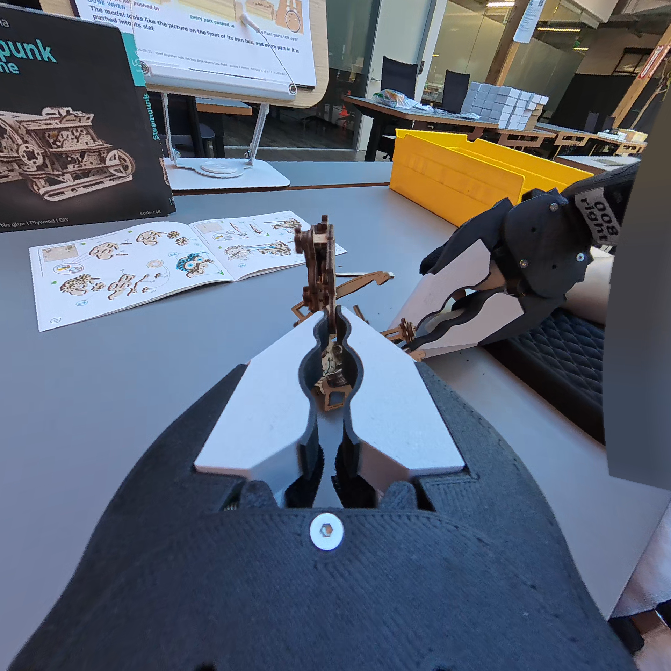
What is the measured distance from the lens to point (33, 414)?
0.17 metres

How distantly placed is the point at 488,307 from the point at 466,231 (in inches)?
2.17

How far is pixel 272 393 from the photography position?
0.276ft

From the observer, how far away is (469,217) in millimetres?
469

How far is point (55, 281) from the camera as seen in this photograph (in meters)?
0.25

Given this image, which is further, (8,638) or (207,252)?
(207,252)

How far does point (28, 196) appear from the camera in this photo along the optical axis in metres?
0.29

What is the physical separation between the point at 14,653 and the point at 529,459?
0.887 feet

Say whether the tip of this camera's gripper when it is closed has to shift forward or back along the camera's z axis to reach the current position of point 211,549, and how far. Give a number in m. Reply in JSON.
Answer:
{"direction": "back", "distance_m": 0.105}

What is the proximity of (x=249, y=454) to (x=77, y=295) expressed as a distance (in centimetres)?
27.5

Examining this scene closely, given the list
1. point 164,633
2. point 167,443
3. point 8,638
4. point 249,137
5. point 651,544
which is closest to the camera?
point 164,633

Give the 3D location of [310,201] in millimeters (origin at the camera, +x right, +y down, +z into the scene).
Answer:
(-42, -230, 484)

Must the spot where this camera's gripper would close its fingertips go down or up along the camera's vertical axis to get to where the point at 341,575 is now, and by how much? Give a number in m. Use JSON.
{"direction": "down", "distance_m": 0.053}

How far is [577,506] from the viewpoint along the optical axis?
0.572 feet

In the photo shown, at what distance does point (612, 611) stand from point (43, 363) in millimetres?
362

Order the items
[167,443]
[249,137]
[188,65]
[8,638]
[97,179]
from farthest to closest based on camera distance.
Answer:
[249,137] → [188,65] → [97,179] → [8,638] → [167,443]

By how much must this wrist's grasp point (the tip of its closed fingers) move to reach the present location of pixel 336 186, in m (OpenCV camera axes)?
(0.002, -0.286, 0.416)

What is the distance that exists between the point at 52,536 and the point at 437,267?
25.5 cm

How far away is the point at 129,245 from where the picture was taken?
30.2 cm

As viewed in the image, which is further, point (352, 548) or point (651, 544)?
point (651, 544)

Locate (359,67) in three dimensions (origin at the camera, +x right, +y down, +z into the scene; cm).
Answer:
(33.5, -374.8, 394.4)

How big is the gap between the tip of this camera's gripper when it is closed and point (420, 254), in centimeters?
29.2

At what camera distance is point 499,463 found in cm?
6.5

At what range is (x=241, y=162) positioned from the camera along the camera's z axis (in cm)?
56.5

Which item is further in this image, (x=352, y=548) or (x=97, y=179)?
(x=97, y=179)

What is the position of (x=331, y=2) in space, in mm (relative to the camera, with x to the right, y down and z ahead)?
(-52, -3968, 3356)

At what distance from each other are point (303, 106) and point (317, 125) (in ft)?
16.23
